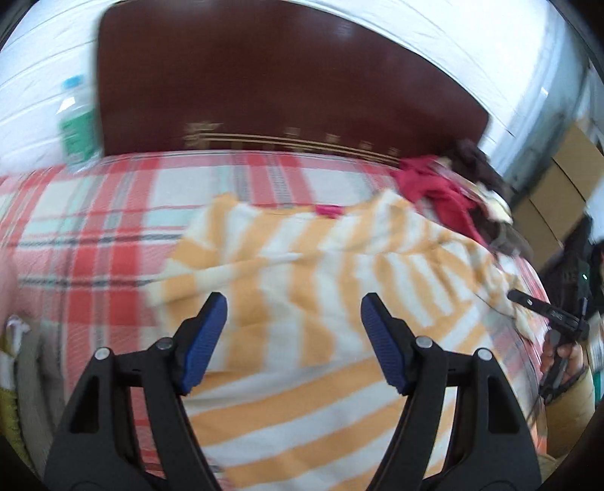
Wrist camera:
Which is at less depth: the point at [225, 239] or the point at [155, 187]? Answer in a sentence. The point at [225, 239] is nearer.
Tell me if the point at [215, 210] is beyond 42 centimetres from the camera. No
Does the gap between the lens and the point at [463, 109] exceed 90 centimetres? No
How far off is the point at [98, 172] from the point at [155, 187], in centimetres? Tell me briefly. Roughly 11.1 centimetres.
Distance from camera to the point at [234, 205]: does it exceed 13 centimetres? Yes
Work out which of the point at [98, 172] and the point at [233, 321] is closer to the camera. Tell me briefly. Looks like the point at [233, 321].
